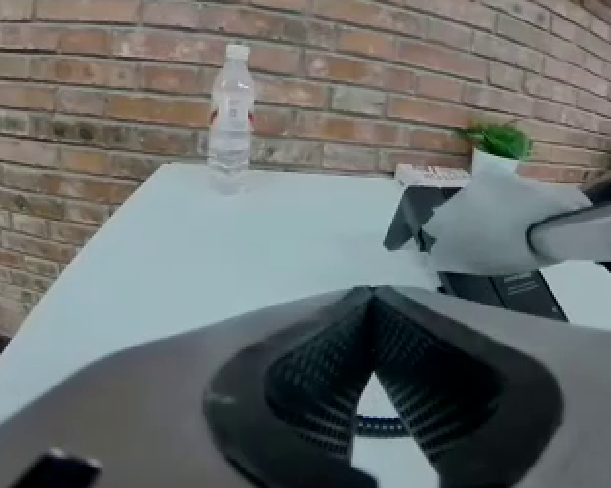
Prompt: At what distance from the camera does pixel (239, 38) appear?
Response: 440 millimetres

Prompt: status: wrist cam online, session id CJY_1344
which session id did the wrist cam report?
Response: The wrist cam reported session id CJY_1344.

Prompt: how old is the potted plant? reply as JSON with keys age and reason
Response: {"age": null, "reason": "can't tell a plant's age from a photo"}

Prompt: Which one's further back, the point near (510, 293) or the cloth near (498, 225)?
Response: the point near (510, 293)

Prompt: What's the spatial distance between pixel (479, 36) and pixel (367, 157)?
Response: 378 millimetres

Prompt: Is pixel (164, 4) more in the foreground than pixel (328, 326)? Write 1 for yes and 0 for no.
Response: 0

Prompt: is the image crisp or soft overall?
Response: It's fairly soft, with fine detail and small print blurred.

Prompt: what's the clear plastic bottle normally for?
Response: holding drinks, usually water

